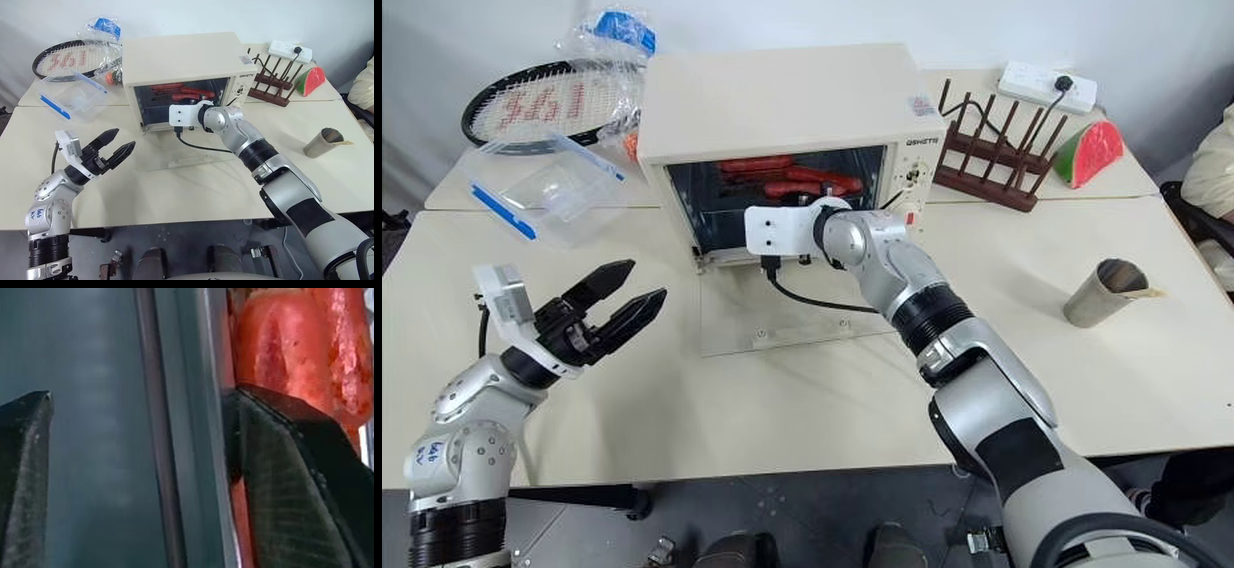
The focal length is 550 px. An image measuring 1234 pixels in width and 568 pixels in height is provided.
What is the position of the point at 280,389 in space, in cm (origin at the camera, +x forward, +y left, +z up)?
(10.3, -1.6, 0.7)

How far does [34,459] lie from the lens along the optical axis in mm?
80

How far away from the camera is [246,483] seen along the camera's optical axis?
0.10 metres

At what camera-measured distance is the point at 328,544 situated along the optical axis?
0.224ft

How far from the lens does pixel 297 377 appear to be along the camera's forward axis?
10.4 centimetres

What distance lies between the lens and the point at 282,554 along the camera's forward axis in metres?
0.08

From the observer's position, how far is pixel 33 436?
0.261ft

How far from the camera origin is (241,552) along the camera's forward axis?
0.329 ft

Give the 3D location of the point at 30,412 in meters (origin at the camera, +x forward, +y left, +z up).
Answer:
(0.086, 0.025, 0.002)

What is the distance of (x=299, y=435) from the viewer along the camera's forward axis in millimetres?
78

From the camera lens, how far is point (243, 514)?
0.329ft

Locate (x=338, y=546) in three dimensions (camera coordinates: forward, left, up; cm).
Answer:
(6.6, -1.7, -1.3)
